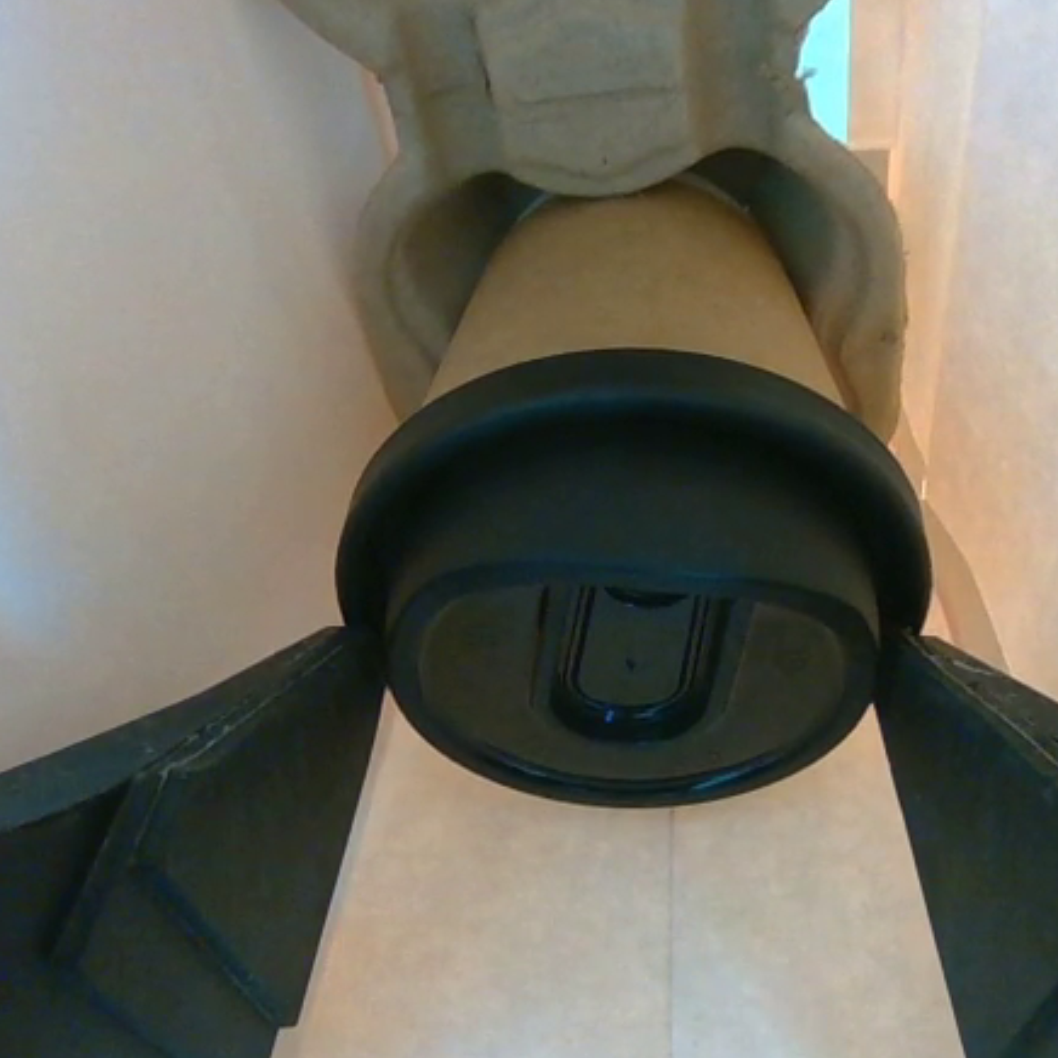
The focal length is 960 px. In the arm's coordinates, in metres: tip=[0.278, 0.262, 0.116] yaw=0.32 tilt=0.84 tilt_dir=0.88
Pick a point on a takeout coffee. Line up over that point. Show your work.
Takeout coffee: at (629, 515)
Going straight down, the gripper lands at: (609, 607)
Error right in the picture ≈ -0.015 m (as if seen from straight overhead; perspective puts the point's pixel right of the landing spot)
Error up in the picture ≈ 0.030 m
Picture right, in the arm's axes = (cos(yaw), sin(yaw)) = (cos(0.32), sin(0.32)) = (0.949, 0.315)
Picture up, in the arm's axes = (-sin(yaw), cos(yaw)) = (-0.315, 0.949)
Move = error right * picture right + error up * picture up = -0.015 * (0.949, 0.315) + 0.030 * (-0.315, 0.949) = (-0.024, 0.024) m
New position = tip + move = (0.278, 0.262) + (-0.024, 0.024) = (0.254, 0.286) m
Distance to move = sqrt((-0.024)^2 + 0.024^2) = 0.034 m
Lined up already (within 0.02 m)? 0.034 >= 0.02, so no
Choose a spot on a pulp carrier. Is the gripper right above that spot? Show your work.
Pulp carrier: at (586, 54)
Going straight down, the gripper lands at: (609, 607)
Error right in the picture ≈ 0.044 m (as if seen from straight overhead; perspective puts the point's pixel left of the landing spot)
Error up in the picture ≈ 0.077 m
Picture right, in the arm's axes = (cos(yaw), sin(yaw)) = (cos(0.32), sin(0.32)) = (0.949, 0.315)
Picture up, in the arm's axes = (-sin(yaw), cos(yaw)) = (-0.315, 0.949)
Move = error right * picture right + error up * picture up = 0.044 * (0.949, 0.315) + 0.077 * (-0.315, 0.949) = (0.018, 0.087) m
New position = tip + move = (0.278, 0.262) + (0.018, 0.087) = (0.296, 0.349) m
Distance to move = sqrt(0.018^2 + 0.087^2) = 0.089 m
Lined up (within 0.02 m)? 0.089 >= 0.02, so no
